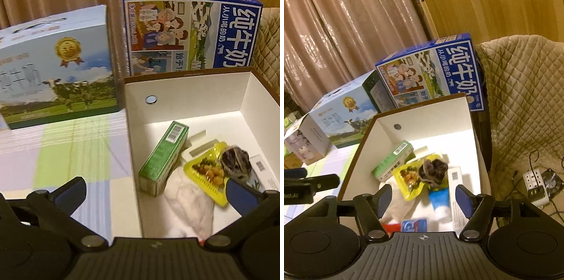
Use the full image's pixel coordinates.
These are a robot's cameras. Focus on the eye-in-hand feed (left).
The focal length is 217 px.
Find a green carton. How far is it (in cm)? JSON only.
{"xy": [164, 159], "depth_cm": 31.1}
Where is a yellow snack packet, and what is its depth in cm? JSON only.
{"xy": [207, 174], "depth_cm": 29.4}
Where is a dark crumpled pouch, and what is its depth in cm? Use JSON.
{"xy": [236, 161], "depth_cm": 29.9}
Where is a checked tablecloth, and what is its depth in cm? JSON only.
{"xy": [32, 157], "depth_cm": 37.7}
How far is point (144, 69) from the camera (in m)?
0.462
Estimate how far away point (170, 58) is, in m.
0.445
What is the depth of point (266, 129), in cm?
36.0
